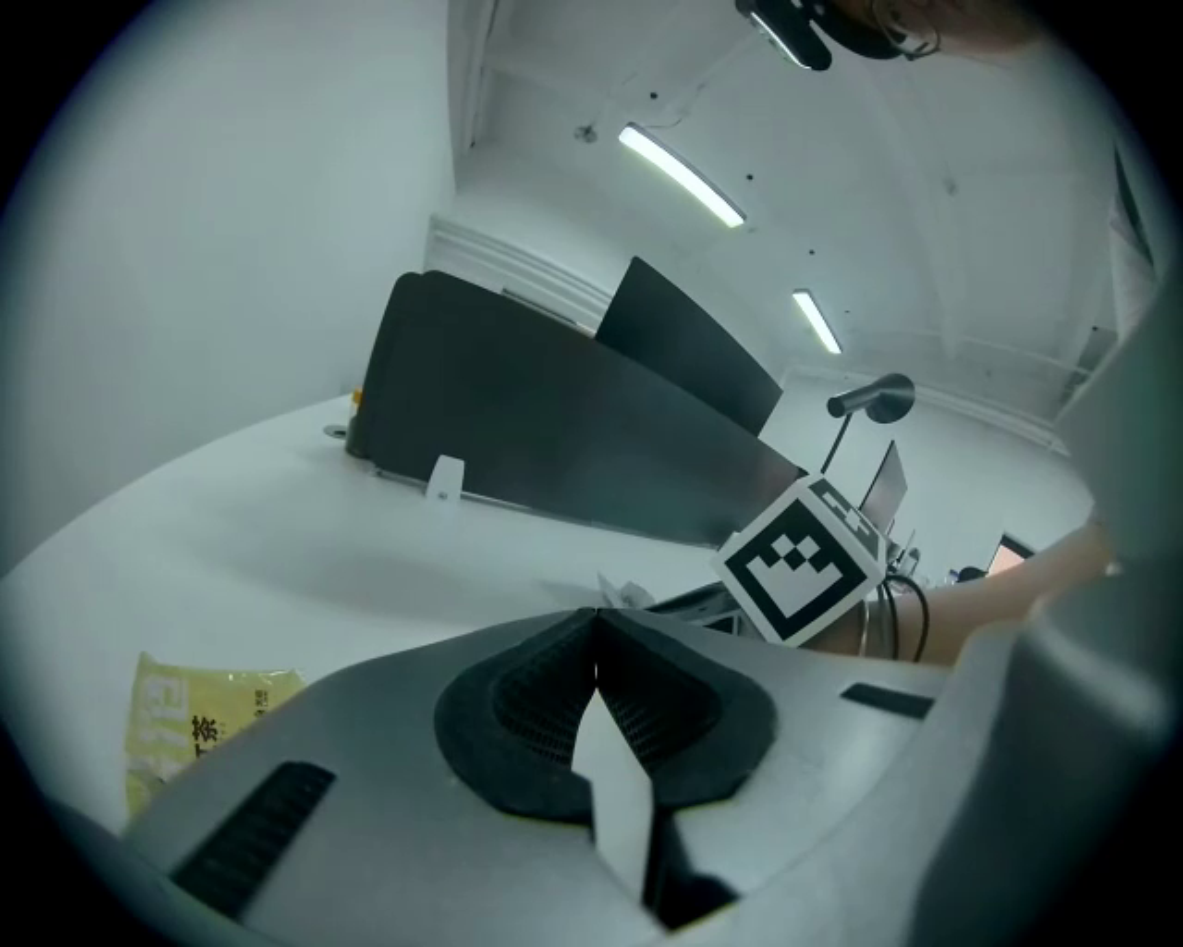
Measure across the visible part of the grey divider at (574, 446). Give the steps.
Actual size ~ 23.6 cm
Edge pixels: (554, 512), (605, 348)
Size in pixels = sqrt((605 - 554)**2 + (512 - 348)**2) = 172 px
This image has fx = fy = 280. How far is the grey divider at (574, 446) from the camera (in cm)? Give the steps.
Distance from the camera = focal length * actual size / size in pixels = 280 * 23.6 / 172 = 38.4 cm
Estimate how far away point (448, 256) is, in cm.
233.0
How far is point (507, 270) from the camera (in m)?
2.561
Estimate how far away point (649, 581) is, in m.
0.350
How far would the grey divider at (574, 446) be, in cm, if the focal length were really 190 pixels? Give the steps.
Distance from the camera = focal length * actual size / size in pixels = 190 * 23.6 / 172 = 26.1 cm
